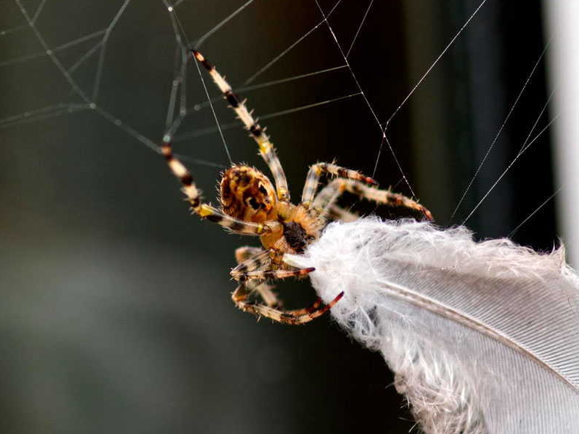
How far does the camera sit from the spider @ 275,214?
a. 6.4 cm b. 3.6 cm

a. 6.4 cm

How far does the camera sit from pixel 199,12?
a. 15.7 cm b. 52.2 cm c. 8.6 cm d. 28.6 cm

c. 8.6 cm

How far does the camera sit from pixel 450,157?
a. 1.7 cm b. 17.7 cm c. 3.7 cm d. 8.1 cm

d. 8.1 cm

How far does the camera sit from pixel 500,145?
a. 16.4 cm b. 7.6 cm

b. 7.6 cm

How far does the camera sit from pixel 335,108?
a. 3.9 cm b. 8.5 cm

b. 8.5 cm

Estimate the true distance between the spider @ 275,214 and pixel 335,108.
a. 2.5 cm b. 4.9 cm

a. 2.5 cm

